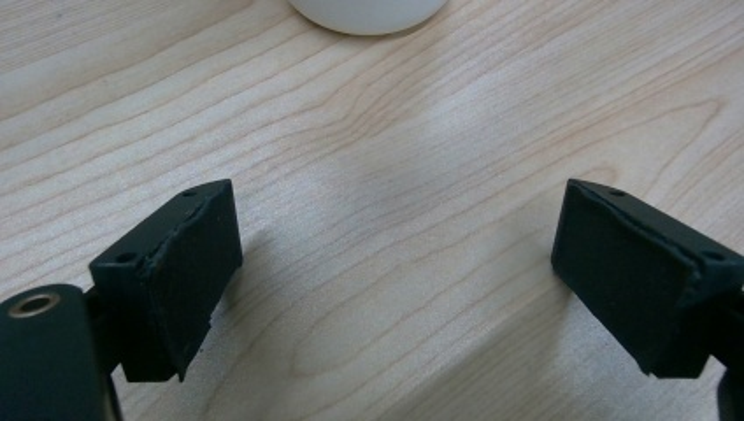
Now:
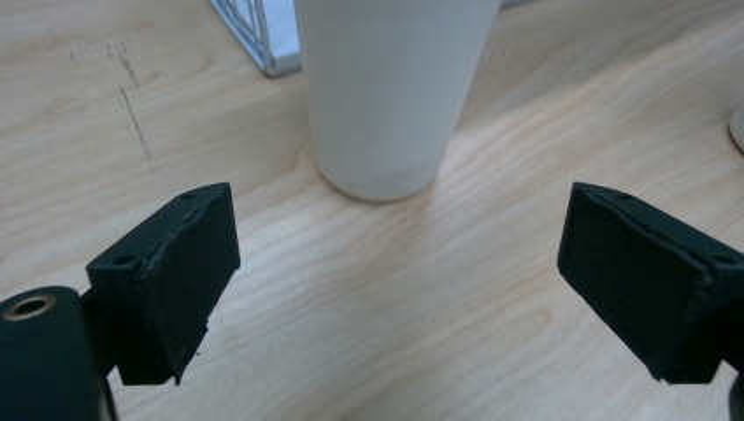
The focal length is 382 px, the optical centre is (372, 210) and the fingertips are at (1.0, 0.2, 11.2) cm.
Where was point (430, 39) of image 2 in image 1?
out of view
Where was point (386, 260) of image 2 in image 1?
[383, 111]
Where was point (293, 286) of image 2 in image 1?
[255, 149]
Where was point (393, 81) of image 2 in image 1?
out of view
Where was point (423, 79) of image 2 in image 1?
out of view
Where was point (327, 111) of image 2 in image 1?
out of view
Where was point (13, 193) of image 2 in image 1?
out of view
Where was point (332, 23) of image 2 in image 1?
out of view
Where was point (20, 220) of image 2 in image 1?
out of view
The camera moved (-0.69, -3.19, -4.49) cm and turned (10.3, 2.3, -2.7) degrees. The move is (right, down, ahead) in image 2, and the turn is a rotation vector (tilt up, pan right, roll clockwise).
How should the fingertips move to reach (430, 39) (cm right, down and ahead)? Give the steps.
Match in image 1: out of view, so can't triangulate
Depth by eye: about 12.1 cm
Right of the camera = (x - centre x) * depth / focal length = (430 - 372) * 12.1 / 382 = 1.8 cm
Down from the camera = (y - centre y) * depth / focal length = (39 - 210) * 12.1 / 382 = -5.4 cm
Offset = (right, down, depth) - fingertips = (1.8, -5.4, 12.1) - (1.0, 0.2, 11.2) = (0.8, -5.6, 0.9) cm
Is that point where the fingertips would close? no
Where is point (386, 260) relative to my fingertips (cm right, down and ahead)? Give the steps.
Match in image 1: (383, 111)
Lens distortion: small
With the camera's turn undone = (383, 111) rotated by (-10.3, -2.3, 2.7) degrees = (370, 182)
Parallax in y = 182 - 260 = -78 px
Pixels from centre = 182 - 210 = -28 px
Depth = (focal length * move down - pixels from centre * move ahead) / parallax = (382 * (-3.19) - (-28) * (-4.49)) / (-78) = (-1218.58 - 125.72) / (-78) = -1344.3 / (-78) = 17.2 cm
Right of the camera = (x - centre x) * depth / focal length = (386 - 372) * 17.2 / 382 = 0.6 cm
Down from the camera = (y - centre y) * depth / focal length = (260 - 210) * 17.2 / 382 = 2.3 cm
Offset = (right, down, depth) - fingertips = (0.6, 2.3, 17.2) - (1.0, 0.2, 11.2) = (-0.4, 2.1, 6.0) cm
Is that point where the fingertips would close? no
